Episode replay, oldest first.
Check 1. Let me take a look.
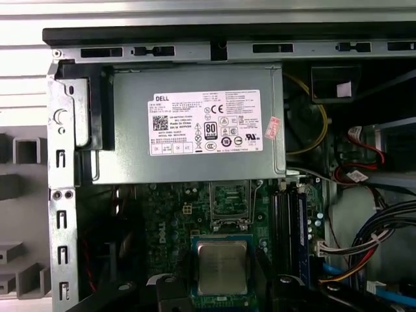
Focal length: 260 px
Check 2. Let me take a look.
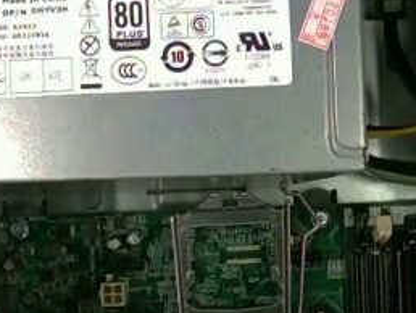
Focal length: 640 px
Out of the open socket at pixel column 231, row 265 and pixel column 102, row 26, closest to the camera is pixel column 102, row 26.
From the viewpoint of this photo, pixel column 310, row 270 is 27.9 centimeters away.
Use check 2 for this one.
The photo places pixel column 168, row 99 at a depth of 14.1 centimeters.
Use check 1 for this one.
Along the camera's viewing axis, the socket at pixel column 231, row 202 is 31.9 centimeters out.
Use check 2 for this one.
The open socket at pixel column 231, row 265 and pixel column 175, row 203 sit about 3.7 centimeters from each other.
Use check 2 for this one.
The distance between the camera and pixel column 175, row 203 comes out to 28.3 centimeters.
